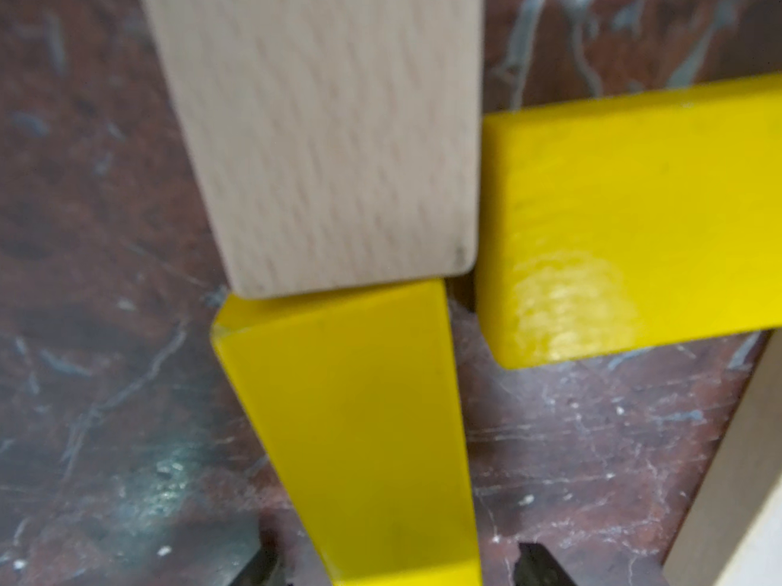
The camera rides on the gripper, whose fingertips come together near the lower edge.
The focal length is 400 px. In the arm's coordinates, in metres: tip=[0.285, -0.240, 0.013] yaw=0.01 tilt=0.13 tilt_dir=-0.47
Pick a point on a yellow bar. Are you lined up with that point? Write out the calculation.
Yellow bar: at (362, 429)
Spot straight below the gripper: (401, 565)
Gap right in the image ≈ -0.006 m
Gap up in the image ≈ 0.051 m
Image right, in the arm's axes = (cos(yaw), sin(yaw)) = (cos(0.01), sin(0.01)) = (1.000, 0.010)
Image up, in the arm's axes = (-sin(yaw), cos(yaw)) = (-0.010, 1.000)
Move = gap right × image right + gap up × image up = -0.006 × (1.000, 0.010) + 0.051 × (-0.010, 1.000) = (-0.007, 0.051) m
Goal = tip + move = (0.285, -0.240) + (-0.007, 0.051) = (0.278, -0.189) m
Length of the move = √((-0.007)² + 0.051²) = 0.051 m
Lined up (within 0.02 m)? 0.051 ≥ 0.02, so no
